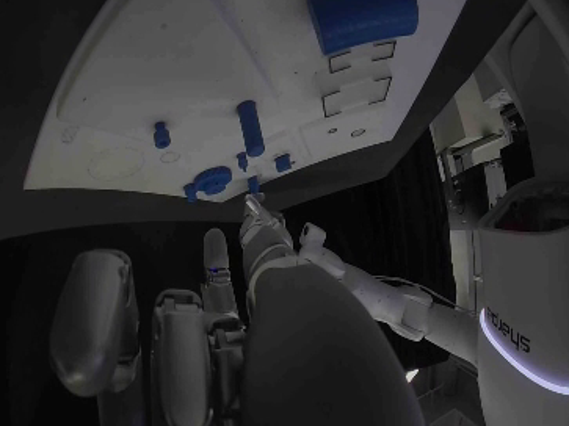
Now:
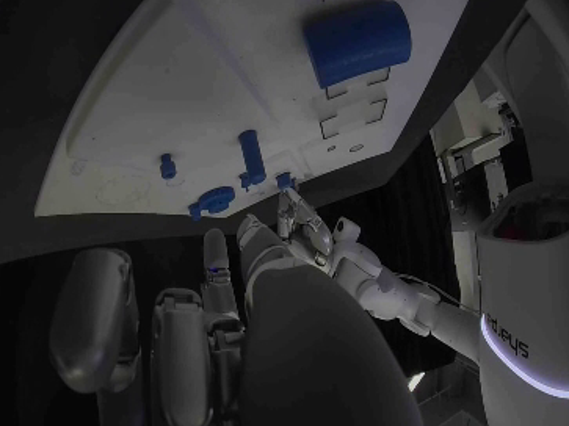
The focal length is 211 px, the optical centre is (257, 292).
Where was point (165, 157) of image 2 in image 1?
[159, 125]
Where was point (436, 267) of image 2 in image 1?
[433, 264]
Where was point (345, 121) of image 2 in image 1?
[348, 99]
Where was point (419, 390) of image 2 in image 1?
[415, 388]
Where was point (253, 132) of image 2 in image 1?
[252, 103]
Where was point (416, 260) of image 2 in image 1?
[413, 256]
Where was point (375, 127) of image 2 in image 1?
[378, 109]
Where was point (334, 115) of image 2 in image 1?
[337, 90]
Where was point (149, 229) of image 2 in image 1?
[143, 210]
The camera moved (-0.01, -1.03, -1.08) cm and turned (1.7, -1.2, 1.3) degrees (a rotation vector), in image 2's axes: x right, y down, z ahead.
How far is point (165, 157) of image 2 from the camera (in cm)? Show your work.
Match in image 1: (159, 125)
Lens distortion: too large to triangulate
Depth ≈ 15.5 cm
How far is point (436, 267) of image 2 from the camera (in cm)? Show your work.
Match in image 1: (433, 264)
Lens distortion: too large to triangulate
Depth ≈ 111.2 cm
